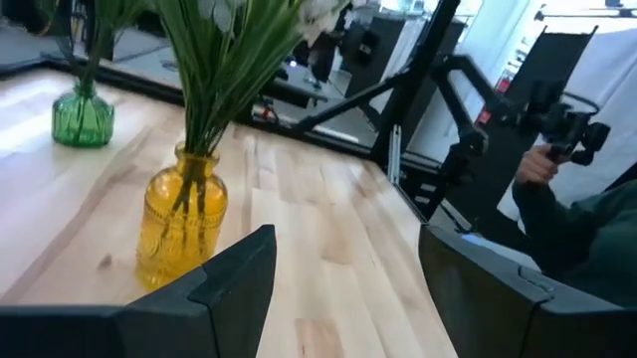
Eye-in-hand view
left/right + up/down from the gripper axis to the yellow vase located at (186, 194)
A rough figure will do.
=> Move 11 cm left and 4 cm down.
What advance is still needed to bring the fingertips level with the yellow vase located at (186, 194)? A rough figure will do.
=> 13 cm in the pointing direction.
